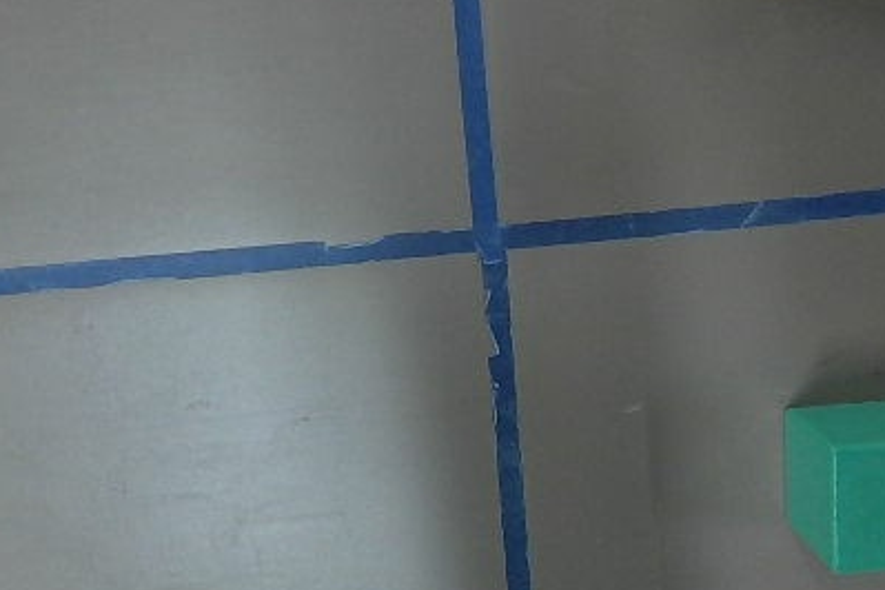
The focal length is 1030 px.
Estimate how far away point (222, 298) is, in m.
0.392
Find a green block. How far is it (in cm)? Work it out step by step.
Location: (875, 484)
Opposite edges: (873, 402), (873, 571)
Size in the image = 571 − 402 = 169 px
Physical size ≈ 6.5 cm
Distance = focal length × physical size / size in the image = 1030 × 6.5 / 169 = 39.6 cm
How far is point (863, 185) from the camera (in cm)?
40.1
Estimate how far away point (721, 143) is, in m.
0.395
